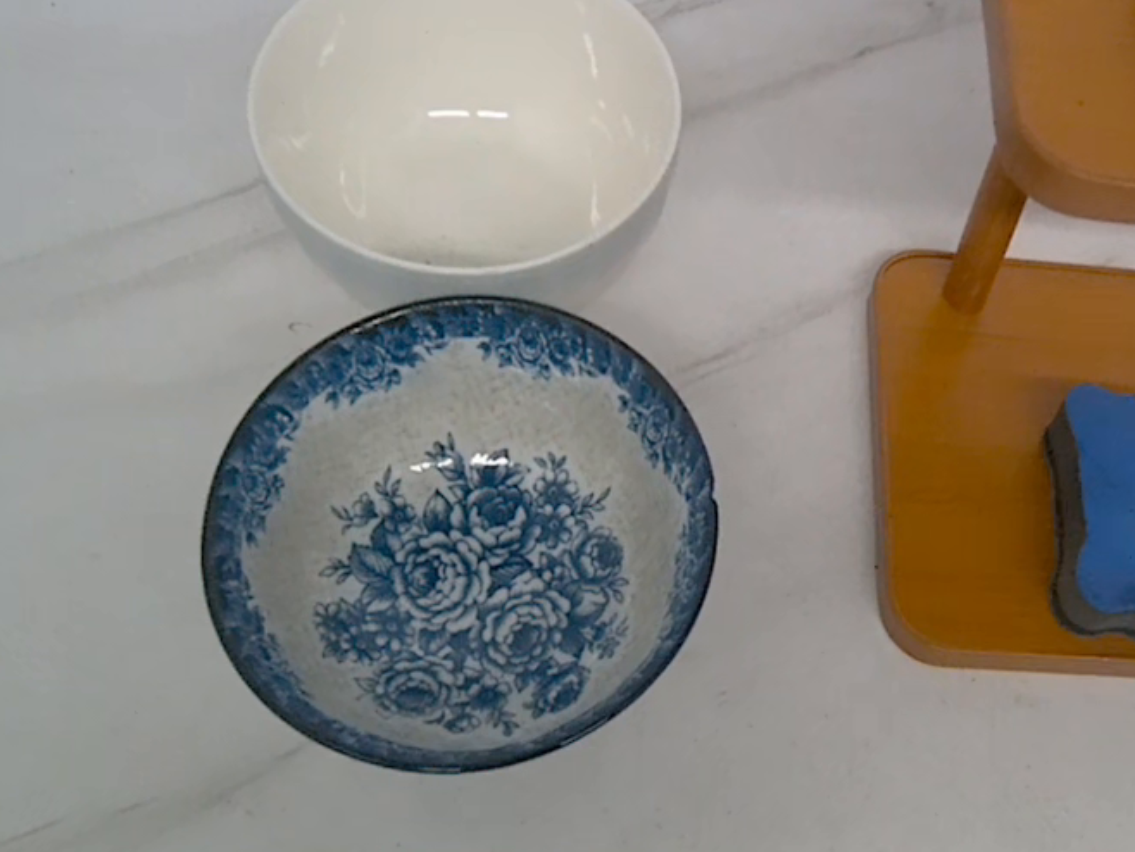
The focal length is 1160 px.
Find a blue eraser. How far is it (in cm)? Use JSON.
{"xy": [1123, 590], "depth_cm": 31.6}
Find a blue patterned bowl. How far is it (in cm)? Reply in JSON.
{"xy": [457, 532], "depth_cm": 32.1}
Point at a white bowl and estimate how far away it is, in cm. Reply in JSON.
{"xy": [468, 93], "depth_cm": 36.9}
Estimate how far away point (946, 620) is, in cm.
32.9
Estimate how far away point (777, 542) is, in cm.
34.3
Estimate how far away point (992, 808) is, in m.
0.315
